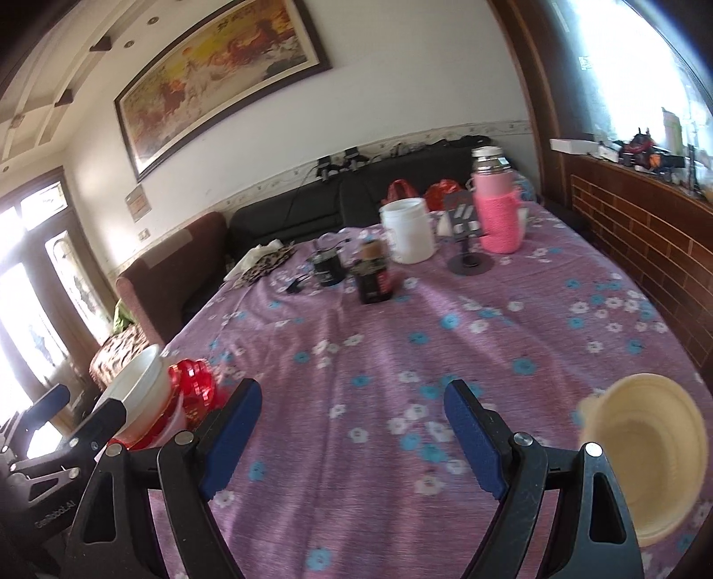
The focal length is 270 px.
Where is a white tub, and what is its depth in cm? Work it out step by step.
Pixel: (408, 229)
Edge pixels: (386, 237), (432, 225)
Apparent size = √((432 - 386)² + (237 - 225)²) = 48 px
True size ≈ 8.7 cm
Depth = focal length · true size / apparent size = 270 · 8.7 / 48 = 48.9 cm
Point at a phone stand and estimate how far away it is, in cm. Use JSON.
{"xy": [465, 252], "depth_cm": 45.0}
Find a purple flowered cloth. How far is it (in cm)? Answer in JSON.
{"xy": [401, 329], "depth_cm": 35.6}
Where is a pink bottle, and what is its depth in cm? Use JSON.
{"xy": [497, 209], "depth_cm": 38.3}
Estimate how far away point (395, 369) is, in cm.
30.2
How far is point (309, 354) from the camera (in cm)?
37.2
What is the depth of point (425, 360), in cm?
30.0
